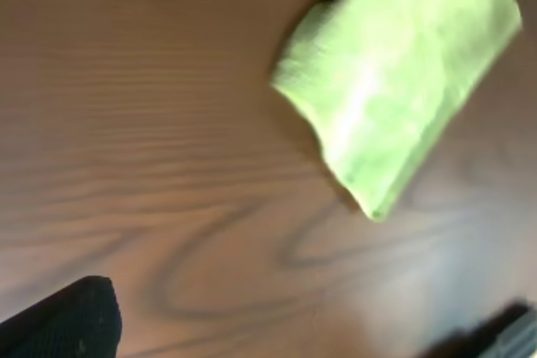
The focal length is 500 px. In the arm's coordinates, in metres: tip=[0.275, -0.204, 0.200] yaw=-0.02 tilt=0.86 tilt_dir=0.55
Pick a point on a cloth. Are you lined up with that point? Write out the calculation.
Cloth: pixel (401, 44)
Going straight down, the gripper lands at: (37, 174)
Gap right in the picture: about 0.274 m
Gap up in the picture: about 0.088 m
Picture right, in the arm's axes = (cos(yaw), sin(yaw)) = (cos(-0.02), sin(-0.02)) = (1.000, -0.020)
Picture up, in the arm's axes = (-sin(yaw), cos(yaw)) = (0.020, 1.000)
Move = gap right * picture right + gap up * picture up = 0.274 * (1.000, -0.020) + 0.088 * (0.020, 1.000) = (0.276, 0.083) m
Goal = tip + move = (0.275, -0.204) + (0.276, 0.083) = (0.551, -0.121) m
Distance to move = sqrt(0.276^2 + 0.083^2) = 0.288 m
Lined up (within 0.02 m)? 0.288 >= 0.02, so no
